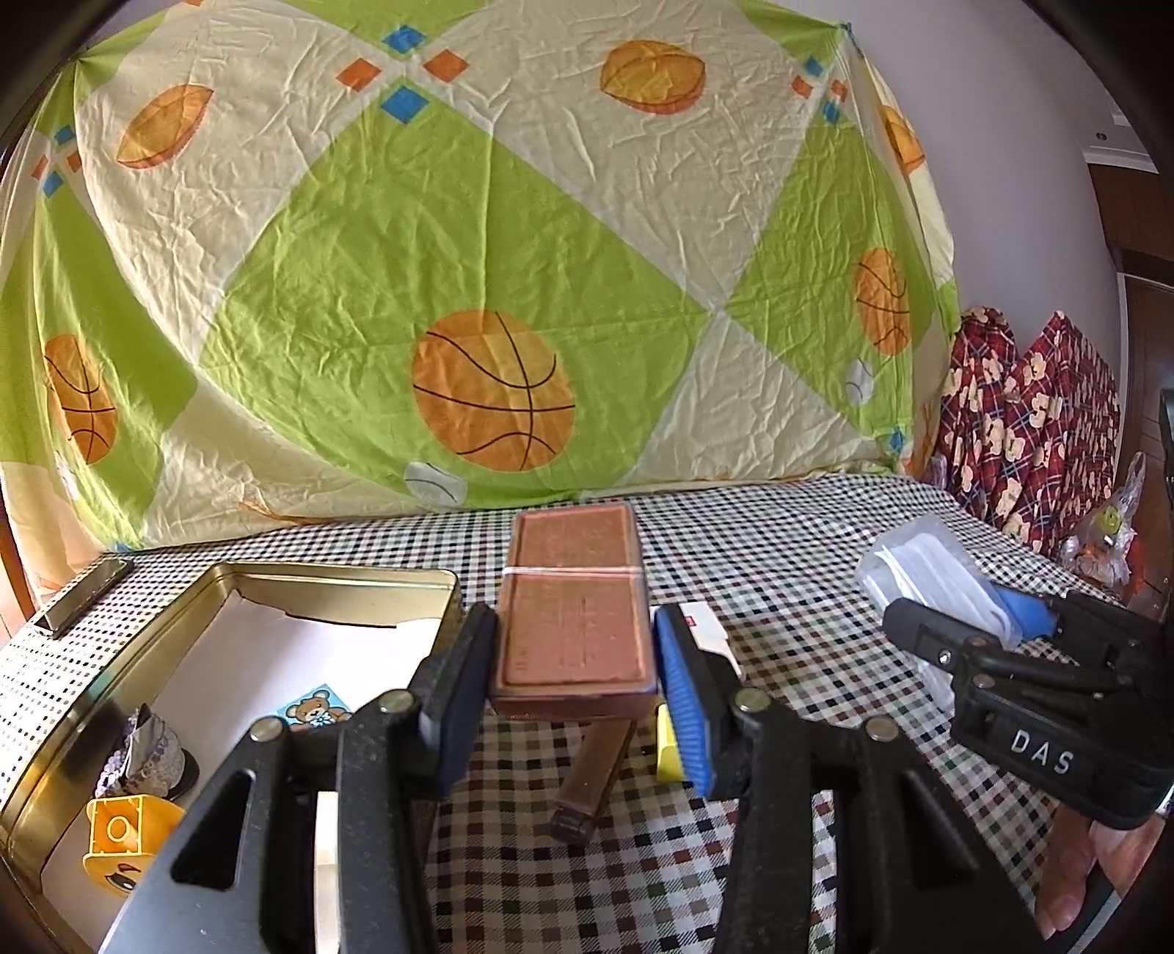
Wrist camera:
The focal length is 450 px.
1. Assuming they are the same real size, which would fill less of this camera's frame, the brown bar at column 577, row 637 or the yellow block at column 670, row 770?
the yellow block
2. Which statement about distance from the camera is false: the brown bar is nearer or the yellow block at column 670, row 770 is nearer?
the yellow block is nearer
